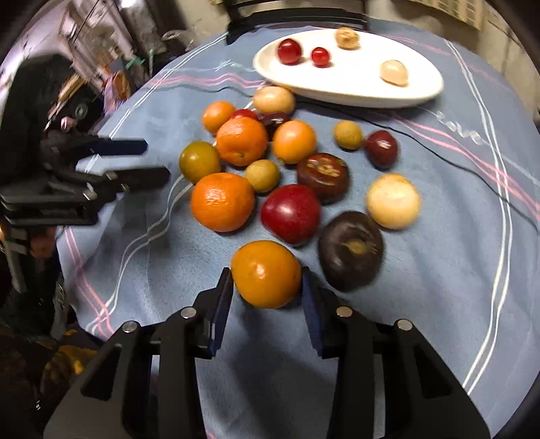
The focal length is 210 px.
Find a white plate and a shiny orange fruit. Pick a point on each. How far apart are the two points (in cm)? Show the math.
White plate: at (351, 81), depth ~ 19.8 cm
Shiny orange fruit: at (222, 197), depth ~ 13.3 cm
Difference across the image ~ 20.4 cm
Depth difference = 19.8 - 13.3 = 6.5 cm
Distance = sqrt(difference across the image**2 + depth difference**2) = sqrt(20.4**2 + 6.5**2) = 21.4 cm
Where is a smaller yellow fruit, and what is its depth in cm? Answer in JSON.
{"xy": [347, 133], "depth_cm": 15.2}
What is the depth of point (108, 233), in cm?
19.0
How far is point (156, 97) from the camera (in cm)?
31.3
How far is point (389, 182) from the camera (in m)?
0.114
